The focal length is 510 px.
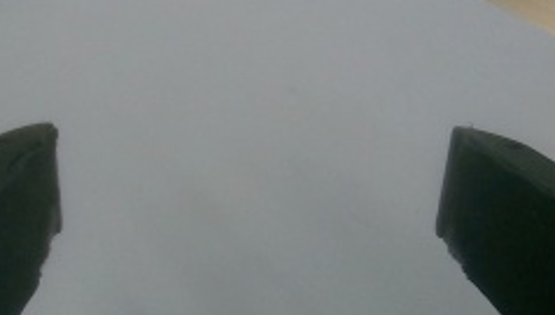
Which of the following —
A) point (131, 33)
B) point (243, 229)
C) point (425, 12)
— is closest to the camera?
point (243, 229)

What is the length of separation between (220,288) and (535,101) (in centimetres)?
21.8

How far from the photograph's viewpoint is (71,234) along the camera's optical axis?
0.671 ft

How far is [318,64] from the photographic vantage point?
30.2 centimetres

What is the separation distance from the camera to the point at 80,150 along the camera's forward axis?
231mm

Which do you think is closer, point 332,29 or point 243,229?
point 243,229

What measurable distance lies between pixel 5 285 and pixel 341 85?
24.2cm

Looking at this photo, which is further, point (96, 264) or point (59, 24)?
point (59, 24)

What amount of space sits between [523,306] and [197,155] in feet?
0.580

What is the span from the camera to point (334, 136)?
0.875 feet

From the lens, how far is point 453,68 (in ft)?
1.048

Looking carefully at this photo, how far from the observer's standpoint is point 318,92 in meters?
0.286

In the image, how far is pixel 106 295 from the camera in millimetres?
193

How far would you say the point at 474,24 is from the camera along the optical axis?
357mm

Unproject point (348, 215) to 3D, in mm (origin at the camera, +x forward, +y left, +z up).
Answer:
(237, -31, -26)

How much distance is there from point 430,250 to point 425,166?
0.048 m

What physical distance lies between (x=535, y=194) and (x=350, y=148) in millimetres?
183

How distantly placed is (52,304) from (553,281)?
16.8 centimetres

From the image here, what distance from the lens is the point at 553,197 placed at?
0.079m

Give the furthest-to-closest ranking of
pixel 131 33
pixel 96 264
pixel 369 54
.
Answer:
pixel 369 54
pixel 131 33
pixel 96 264

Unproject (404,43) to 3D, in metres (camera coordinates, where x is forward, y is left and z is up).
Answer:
(0.329, -0.079, 0.073)

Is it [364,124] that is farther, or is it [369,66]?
[369,66]

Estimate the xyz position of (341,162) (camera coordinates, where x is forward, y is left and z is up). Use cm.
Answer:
(25.7, -3.0, -0.2)
